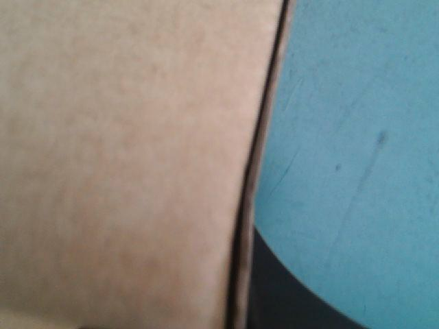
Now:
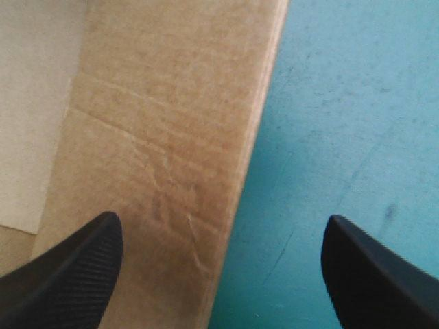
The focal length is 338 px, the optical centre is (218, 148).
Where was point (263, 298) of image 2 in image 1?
[265, 212]
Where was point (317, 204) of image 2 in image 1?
[320, 127]
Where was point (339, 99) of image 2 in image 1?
[345, 35]
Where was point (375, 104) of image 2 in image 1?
[375, 41]
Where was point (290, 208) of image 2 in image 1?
[296, 130]
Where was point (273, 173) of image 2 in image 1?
[284, 96]
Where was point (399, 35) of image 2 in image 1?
out of view
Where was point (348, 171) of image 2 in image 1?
[349, 98]
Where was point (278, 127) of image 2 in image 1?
[292, 55]
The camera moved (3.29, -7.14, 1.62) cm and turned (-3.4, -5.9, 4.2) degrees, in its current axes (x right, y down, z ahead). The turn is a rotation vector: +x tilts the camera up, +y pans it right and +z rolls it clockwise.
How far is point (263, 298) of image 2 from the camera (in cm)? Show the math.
In image 1: (265, 212)
Lens distortion: small
Corrected for the turn = (265, 212) rotated by (3.4, 5.9, -4.2) degrees = (304, 188)
Parallax in y = 188 - 298 = -110 px
Pixels from centre = 188 - 148 = 40 px
Depth = (focal length · move down - pixels from centre · move ahead) / parallax = (338 · (-7.14) - 40 · 1.62) / (-110) = (-2413.32 - 64.8) / (-110) = -2478.12 / (-110) = 22.5 cm
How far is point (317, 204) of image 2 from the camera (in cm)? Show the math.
In image 1: (320, 127)
Lens distortion: small
Corrected for the turn = (320, 127) rotated by (3.4, 5.9, -4.2) degrees = (357, 97)
Parallax in y = 97 - 204 = -107 px
Pixels from centre = 97 - 148 = -51 px
Depth = (focal length · move down - pixels from centre · move ahead) / parallax = (338 · (-7.14) - (-51) · 1.62) / (-107) = (-2413.32 - (-82.62)) / (-107) = -2330.7 / (-107) = 21.8 cm
